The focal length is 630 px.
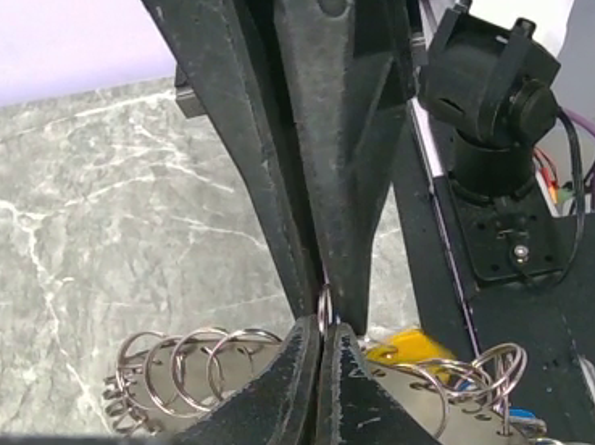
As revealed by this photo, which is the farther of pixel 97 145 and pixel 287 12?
pixel 97 145

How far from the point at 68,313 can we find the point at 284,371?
446 millimetres

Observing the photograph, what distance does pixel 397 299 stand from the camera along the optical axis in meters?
0.462

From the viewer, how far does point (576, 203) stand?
1.566ft

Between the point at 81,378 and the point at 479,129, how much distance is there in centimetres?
33.4

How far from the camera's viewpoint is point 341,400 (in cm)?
9.3

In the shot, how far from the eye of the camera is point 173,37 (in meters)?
0.145

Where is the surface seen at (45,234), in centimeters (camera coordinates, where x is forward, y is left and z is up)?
(57.8, 22.1, -1.2)

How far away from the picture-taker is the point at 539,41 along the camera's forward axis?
1.269 ft

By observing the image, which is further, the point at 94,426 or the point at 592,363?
the point at 94,426

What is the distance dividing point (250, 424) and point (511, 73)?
1.157 ft

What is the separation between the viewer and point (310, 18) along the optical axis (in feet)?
0.453

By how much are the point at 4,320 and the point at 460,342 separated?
0.361 metres

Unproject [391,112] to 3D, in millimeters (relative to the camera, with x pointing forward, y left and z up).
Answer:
(183, -27, 32)

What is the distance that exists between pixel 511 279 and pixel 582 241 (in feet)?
0.216

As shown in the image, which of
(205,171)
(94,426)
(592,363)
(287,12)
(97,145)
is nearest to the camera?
(287,12)

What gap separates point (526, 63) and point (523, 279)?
6.02 inches

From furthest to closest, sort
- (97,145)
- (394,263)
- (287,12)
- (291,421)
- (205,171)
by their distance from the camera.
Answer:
(97,145) > (205,171) > (394,263) > (287,12) > (291,421)

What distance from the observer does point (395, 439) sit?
0.080 meters

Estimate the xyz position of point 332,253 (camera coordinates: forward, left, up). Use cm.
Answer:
(14.6, -0.8, -0.7)

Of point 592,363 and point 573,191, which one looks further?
point 573,191

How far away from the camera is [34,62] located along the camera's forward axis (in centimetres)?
74.0

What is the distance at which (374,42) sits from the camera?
159mm
